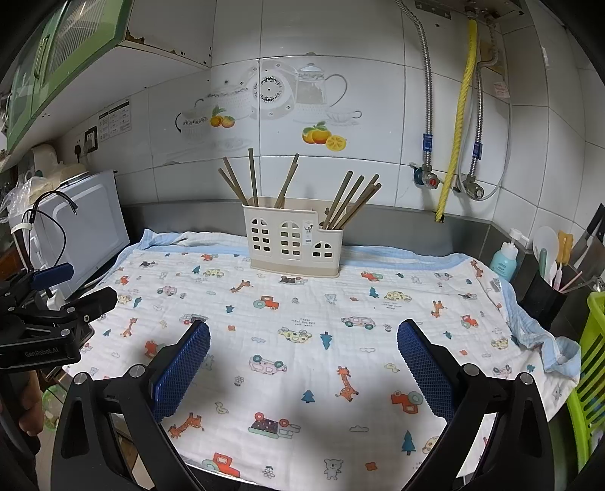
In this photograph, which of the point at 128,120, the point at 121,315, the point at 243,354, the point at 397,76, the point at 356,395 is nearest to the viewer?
the point at 356,395

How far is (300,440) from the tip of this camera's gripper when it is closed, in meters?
0.18

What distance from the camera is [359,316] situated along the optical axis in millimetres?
380

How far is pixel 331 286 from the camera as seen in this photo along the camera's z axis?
44.9 centimetres

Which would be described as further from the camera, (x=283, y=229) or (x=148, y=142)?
(x=148, y=142)

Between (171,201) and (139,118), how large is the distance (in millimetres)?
284

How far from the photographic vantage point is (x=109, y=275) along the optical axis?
0.45 metres

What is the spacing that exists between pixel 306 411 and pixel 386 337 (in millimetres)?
173

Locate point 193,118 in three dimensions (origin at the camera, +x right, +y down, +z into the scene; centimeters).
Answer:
(-27.2, -34.8, 46.5)

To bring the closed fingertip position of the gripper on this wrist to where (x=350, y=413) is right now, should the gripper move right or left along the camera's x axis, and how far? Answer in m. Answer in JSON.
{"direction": "right", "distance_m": 0.058}

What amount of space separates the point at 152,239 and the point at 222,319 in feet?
1.31

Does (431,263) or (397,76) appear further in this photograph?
(431,263)

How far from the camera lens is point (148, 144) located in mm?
500

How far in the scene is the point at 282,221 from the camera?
423mm

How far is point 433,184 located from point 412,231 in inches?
5.65

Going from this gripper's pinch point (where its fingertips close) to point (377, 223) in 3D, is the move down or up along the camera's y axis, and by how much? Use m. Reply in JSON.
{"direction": "up", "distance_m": 0.119}

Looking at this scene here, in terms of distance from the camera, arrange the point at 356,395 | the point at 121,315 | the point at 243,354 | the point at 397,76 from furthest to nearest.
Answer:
1. the point at 397,76
2. the point at 121,315
3. the point at 243,354
4. the point at 356,395

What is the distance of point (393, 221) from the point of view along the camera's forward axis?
1.749 ft

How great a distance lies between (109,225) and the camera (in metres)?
0.49

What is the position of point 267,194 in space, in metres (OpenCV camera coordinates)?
(-0.084, -0.154, 0.560)

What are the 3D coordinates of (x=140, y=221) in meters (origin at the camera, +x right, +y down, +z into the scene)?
(-0.505, -0.112, 0.598)

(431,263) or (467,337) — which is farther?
(431,263)

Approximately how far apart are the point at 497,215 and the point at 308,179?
1.802 ft

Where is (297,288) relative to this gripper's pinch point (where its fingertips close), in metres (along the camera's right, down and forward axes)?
(-0.010, 0.024, 0.315)

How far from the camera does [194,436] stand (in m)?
0.19

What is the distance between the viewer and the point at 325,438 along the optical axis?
20.4cm

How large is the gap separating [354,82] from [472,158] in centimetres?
32.9
